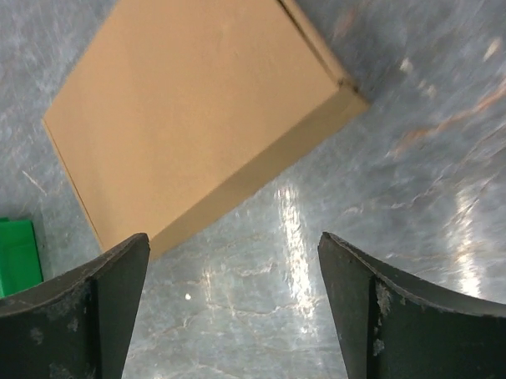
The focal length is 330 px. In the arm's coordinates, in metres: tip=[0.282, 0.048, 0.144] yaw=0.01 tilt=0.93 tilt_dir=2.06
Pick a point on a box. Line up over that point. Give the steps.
Box: at (191, 99)
Spot straight below the gripper: (322, 208)
Gap right in the picture ≈ -0.079 m
Gap up in the picture ≈ 0.085 m
Picture right, in the arm's axes = (cos(yaw), sin(yaw)) = (cos(0.01), sin(0.01)) = (1.000, 0.010)
Picture up, in the arm's axes = (-sin(yaw), cos(yaw)) = (-0.010, 1.000)
Move = gap right × picture right + gap up × picture up = -0.079 × (1.000, 0.010) + 0.085 × (-0.010, 1.000) = (-0.080, 0.084) m
Goal = tip + move = (0.282, 0.048) + (-0.080, 0.084) = (0.202, 0.132) m
Distance to move = √((-0.080)² + 0.084²) = 0.116 m
Lined up to begin with (within 0.02 m)? 0.116 ≥ 0.02, so no
